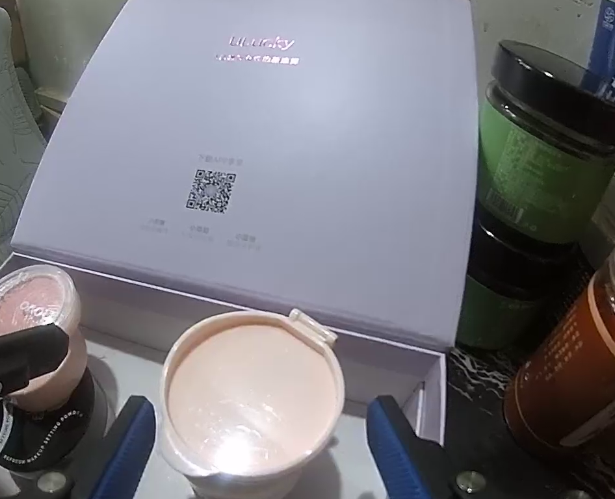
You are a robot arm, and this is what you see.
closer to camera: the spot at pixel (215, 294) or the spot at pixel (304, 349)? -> The spot at pixel (304, 349).
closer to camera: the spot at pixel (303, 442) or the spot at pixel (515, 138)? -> The spot at pixel (303, 442).
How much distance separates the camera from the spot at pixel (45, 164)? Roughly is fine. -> Around 187mm.
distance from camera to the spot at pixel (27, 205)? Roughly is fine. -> Around 181mm.
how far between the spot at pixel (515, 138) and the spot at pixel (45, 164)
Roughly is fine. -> Around 236mm.
